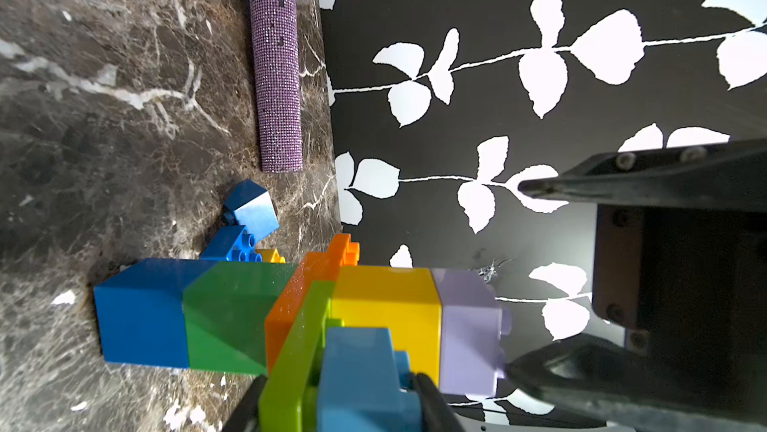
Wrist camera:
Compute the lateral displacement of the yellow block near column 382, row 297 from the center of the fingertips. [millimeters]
right: 16mm
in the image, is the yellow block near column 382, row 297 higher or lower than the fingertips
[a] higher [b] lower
a
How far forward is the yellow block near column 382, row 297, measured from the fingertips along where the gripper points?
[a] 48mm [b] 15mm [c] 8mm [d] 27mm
d
